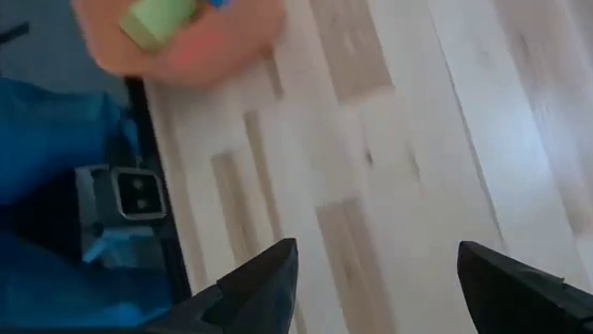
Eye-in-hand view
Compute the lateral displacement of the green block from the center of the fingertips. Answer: Left: 0.169 metres.
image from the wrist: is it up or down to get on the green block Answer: Up.
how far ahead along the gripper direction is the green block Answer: Approximately 0.216 metres.
